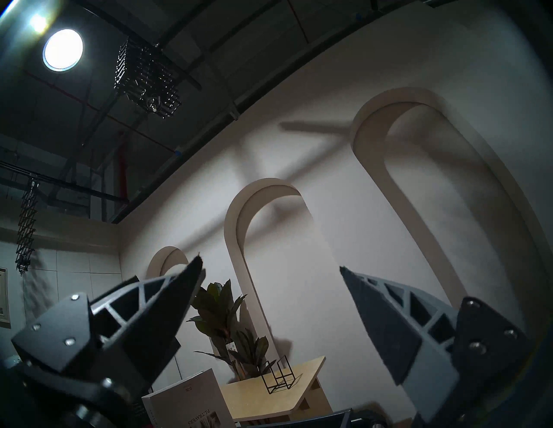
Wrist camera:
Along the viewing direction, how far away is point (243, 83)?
Roughly 3.59 m.
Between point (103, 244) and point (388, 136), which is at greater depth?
Point (103, 244).
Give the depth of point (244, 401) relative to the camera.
Roughly 0.95 m.
